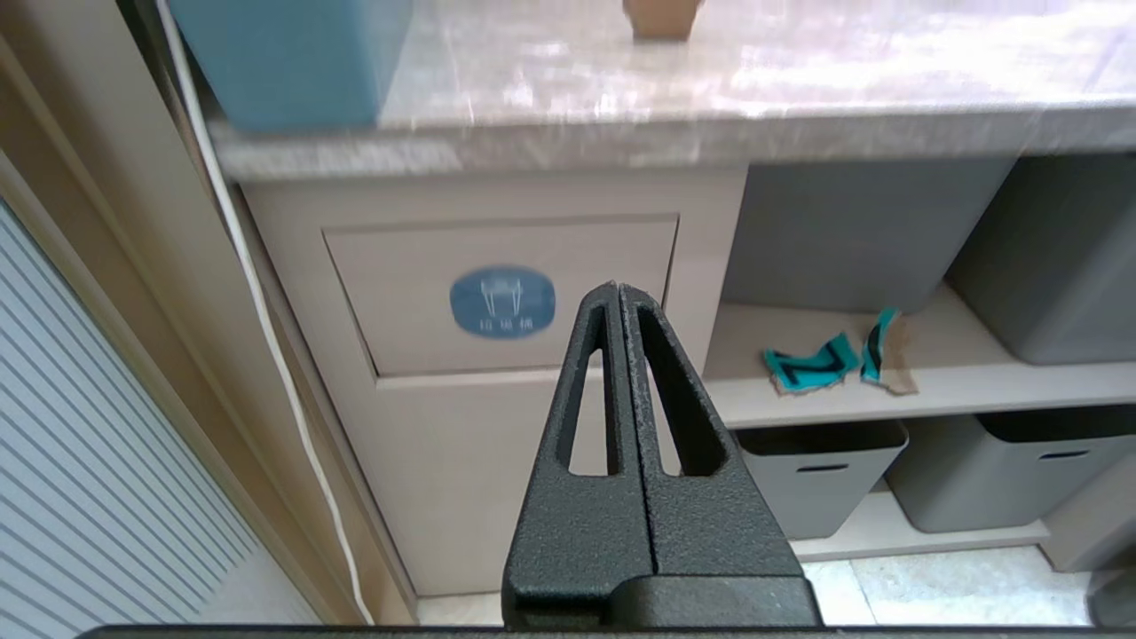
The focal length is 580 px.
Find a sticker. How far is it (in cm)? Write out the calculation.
Position in the image: (502, 295)
Edge pixels: (450, 302), (555, 302)
Span in pixels = 555 - 450 = 105 px
Physical span: about 10.0 cm
Distance = focal length * physical span / span in pixels = 580 * 10.0 / 105 = 55.2 cm
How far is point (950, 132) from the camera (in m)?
0.422
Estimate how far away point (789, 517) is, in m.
0.966
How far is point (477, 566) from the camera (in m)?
0.925
